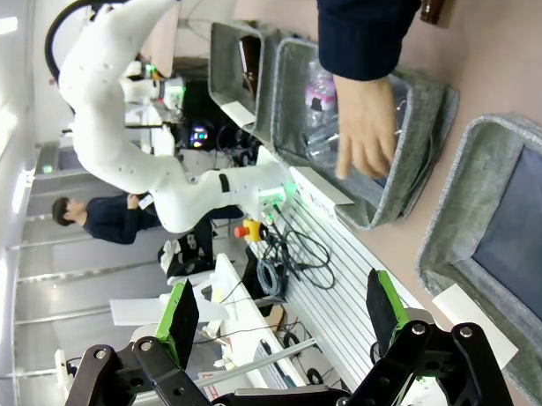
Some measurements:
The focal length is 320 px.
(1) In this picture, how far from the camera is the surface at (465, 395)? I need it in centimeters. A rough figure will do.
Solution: 8 centimeters
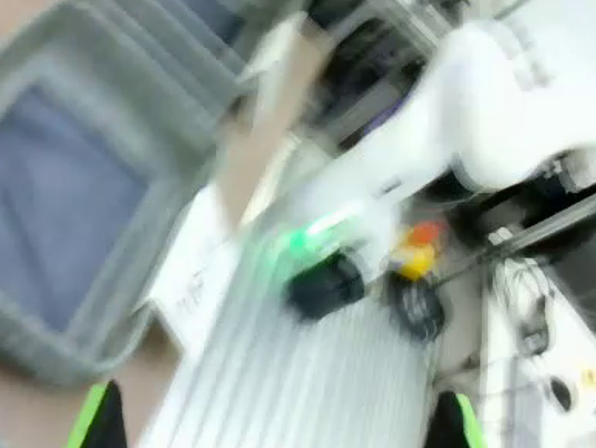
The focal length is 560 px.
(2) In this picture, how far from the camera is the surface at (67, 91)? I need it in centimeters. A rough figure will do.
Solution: 52 centimeters
